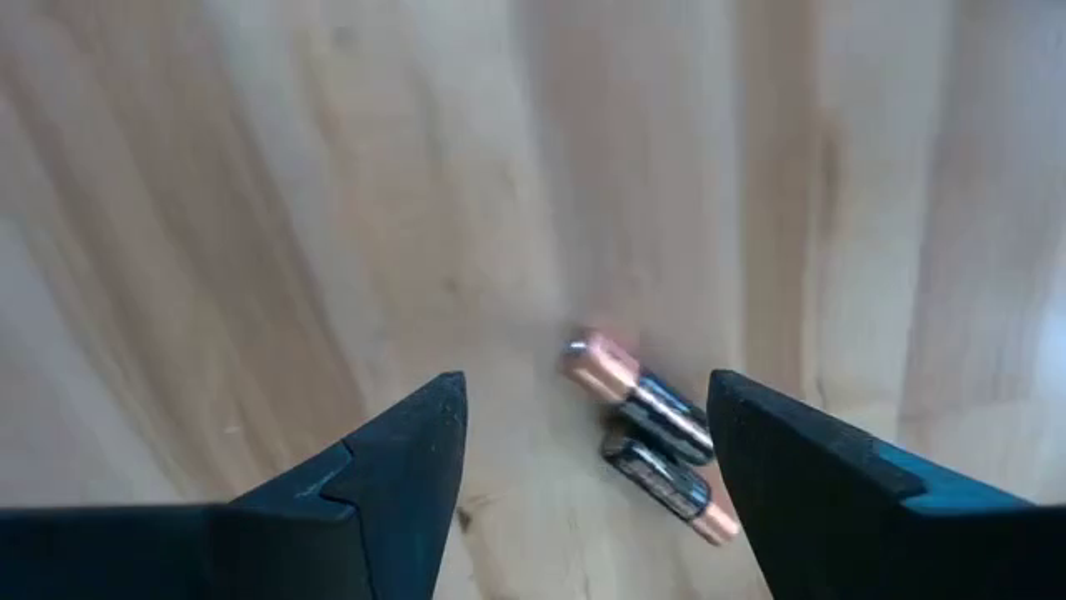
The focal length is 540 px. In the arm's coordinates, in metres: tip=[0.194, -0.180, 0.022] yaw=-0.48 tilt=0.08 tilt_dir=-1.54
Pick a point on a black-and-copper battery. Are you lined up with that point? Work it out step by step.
Black-and-copper battery: pixel (602, 365)
Going straight down, the gripper lands at: (579, 317)
Error right in the image ≈ 0.006 m
Error up in the image ≈ -0.012 m
Image right, in the arm's axes = (cos(yaw), sin(yaw)) = (cos(-0.48), sin(-0.48)) = (0.887, -0.462)
Image up, in the arm's axes = (-sin(yaw), cos(yaw)) = (0.462, 0.887)
Move = error right · image right + error up · image up = 0.006 · (0.887, -0.462) + (-0.012) · (0.462, 0.887) = (0.000, -0.013) m
Target = tip + move = (0.194, -0.180) + (0.000, -0.013) = (0.194, -0.193) m
Length of the move = √(0.000² + (-0.013)²) = 0.013 m
Lined up (within 0.02 m)? 0.013 < 0.02, so yes
